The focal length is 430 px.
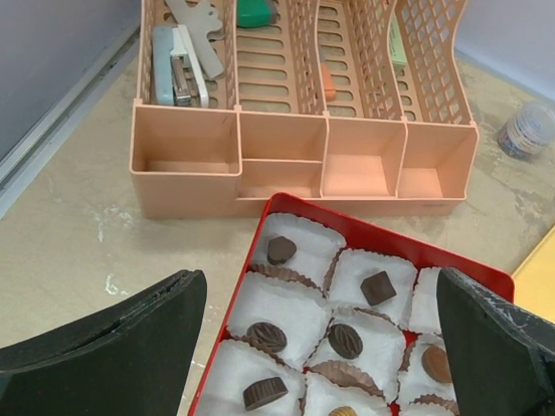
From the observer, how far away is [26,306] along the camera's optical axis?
1.230 feet

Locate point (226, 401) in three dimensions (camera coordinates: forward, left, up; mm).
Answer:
(356, 40, -155)

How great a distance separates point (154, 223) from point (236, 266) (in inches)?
3.36

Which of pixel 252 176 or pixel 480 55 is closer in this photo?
pixel 252 176

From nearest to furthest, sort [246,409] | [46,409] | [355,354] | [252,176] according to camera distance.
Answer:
[46,409] < [246,409] < [355,354] < [252,176]

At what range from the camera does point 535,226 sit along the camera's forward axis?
48.9 centimetres

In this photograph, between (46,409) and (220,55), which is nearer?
(46,409)

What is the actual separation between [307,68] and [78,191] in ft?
0.85

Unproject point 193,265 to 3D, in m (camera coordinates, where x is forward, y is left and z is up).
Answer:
(0.408, 0.074, -0.052)

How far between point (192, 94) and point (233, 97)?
7.4cm

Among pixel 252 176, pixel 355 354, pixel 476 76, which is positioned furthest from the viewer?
pixel 476 76

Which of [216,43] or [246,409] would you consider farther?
[216,43]

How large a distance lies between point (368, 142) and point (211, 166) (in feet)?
0.52

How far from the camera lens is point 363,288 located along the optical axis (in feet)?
1.33

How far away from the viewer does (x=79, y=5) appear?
1.549 ft

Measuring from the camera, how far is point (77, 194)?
420 millimetres

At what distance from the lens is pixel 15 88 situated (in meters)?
0.44

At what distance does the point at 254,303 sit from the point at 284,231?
0.241ft

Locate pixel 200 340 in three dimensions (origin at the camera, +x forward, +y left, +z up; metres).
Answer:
(0.382, 0.064, -0.113)

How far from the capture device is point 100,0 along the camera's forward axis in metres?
0.49

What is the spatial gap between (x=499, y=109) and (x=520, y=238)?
0.20 m

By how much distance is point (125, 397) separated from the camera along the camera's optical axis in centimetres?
9.8

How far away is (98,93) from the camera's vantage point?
48.0 cm
